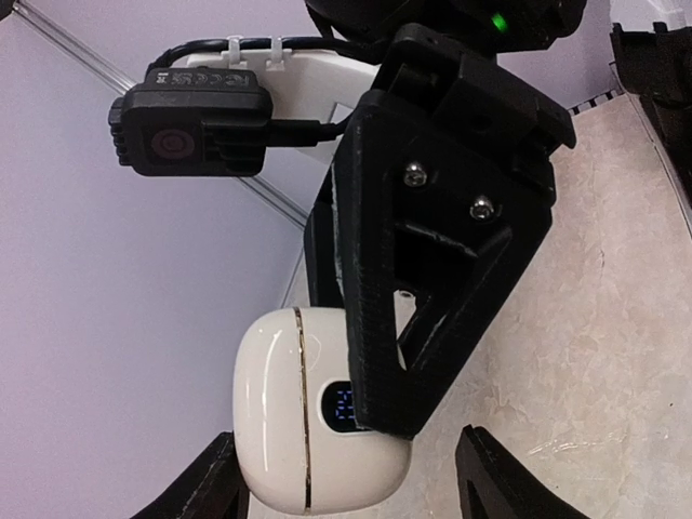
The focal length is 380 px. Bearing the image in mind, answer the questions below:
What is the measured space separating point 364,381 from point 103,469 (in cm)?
66.2

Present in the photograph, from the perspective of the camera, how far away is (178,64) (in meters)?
0.111

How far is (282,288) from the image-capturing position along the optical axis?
0.850 m

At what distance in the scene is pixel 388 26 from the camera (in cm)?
14.9

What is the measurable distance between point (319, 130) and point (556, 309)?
31.4cm

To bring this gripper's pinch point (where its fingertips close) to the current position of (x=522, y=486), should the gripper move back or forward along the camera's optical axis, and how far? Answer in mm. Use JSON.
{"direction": "back", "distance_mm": 33}

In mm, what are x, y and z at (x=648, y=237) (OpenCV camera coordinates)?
(292, -22, 291)

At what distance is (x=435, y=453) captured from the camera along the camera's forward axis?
1.138 feet

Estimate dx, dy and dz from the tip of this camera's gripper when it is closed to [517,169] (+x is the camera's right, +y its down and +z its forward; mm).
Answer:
(48, -77, 6)

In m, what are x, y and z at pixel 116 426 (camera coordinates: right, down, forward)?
(-0.392, 0.283, 0.525)

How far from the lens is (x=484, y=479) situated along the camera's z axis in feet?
0.238

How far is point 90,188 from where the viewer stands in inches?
23.52

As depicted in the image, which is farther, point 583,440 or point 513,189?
point 583,440

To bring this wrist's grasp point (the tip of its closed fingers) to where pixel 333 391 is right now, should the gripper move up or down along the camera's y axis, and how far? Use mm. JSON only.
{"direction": "up", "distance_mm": 20}

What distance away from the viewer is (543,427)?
0.282m

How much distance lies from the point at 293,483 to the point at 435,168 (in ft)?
0.290

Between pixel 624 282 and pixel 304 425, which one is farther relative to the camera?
pixel 624 282

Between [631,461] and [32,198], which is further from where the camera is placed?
[32,198]

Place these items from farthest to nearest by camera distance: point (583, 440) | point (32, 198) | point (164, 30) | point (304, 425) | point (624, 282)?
1. point (164, 30)
2. point (32, 198)
3. point (624, 282)
4. point (583, 440)
5. point (304, 425)

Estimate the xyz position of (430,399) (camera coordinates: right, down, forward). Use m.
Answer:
(0.019, 0.032, 0.083)

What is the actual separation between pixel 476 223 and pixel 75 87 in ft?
2.816

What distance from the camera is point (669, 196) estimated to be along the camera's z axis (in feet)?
0.940

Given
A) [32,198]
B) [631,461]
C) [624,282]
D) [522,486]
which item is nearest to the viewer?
[522,486]

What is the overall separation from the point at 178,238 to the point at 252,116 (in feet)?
2.199

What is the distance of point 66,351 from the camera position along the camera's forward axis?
50.4cm

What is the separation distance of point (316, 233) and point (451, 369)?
0.069 m

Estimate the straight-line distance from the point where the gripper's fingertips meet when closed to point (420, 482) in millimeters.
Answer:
308
